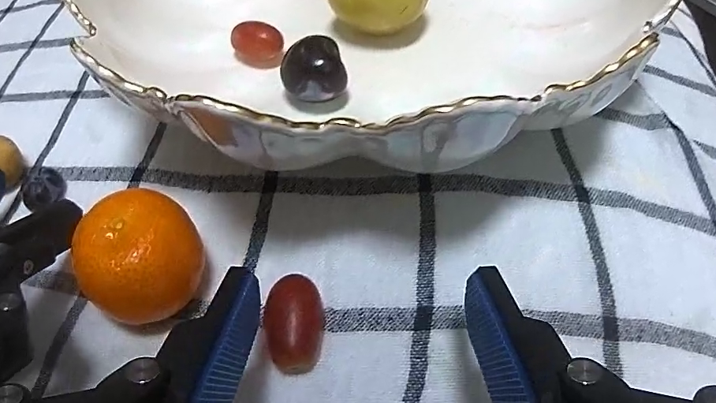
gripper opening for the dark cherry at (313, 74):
2.6 centimetres
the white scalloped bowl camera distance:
23.9 centimetres
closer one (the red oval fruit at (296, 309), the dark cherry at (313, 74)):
The red oval fruit
